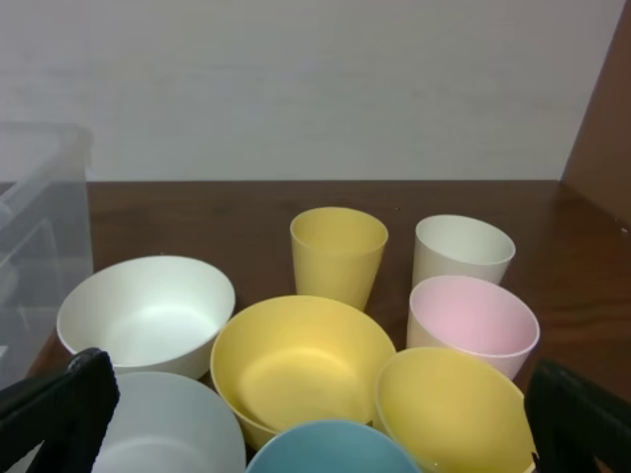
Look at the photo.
Suppose the picture is reflected across a vertical line. Would the pink cup at pixel (469, 315) then sit to the left or right of the light blue cup at pixel (328, 445)?
Answer:
left
If one arm comes in from the left edge of the photo and another from the right, which arm is nearer to the pink cup at pixel (469, 315), left or right?
Answer:
right
If we cropped this photo down to only its right half, would the part of the white bowl at pixel (149, 312) still be in it?
Answer:
no
Does the pink cup at pixel (469, 315) fail to be farther from the lens than the light blue cup at pixel (328, 445)?
Answer:
no
